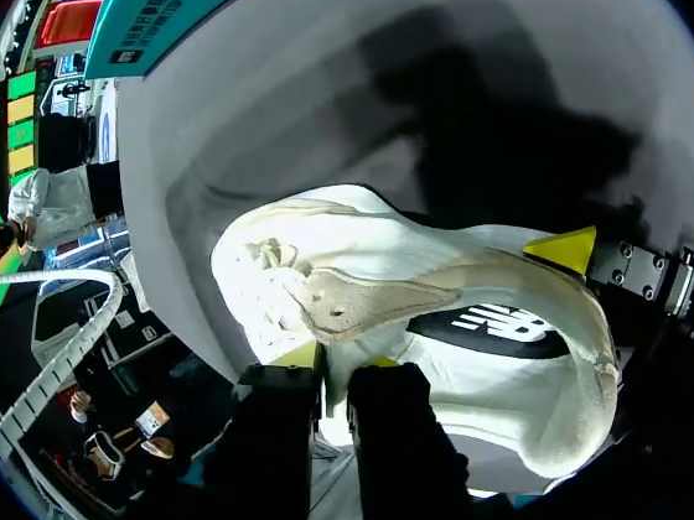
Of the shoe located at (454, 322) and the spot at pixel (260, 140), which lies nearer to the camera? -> The shoe located at (454, 322)
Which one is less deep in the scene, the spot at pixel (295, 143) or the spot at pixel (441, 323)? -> The spot at pixel (441, 323)
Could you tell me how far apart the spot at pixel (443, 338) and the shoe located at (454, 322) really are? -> 0.014 meters
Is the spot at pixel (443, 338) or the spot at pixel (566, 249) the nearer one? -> The spot at pixel (566, 249)
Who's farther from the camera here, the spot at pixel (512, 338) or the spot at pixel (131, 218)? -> The spot at pixel (131, 218)
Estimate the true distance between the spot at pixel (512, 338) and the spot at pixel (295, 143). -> 0.203 meters
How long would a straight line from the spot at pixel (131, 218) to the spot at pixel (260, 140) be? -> 0.574 meters
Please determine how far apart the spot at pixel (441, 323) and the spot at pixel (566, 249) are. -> 0.078 meters
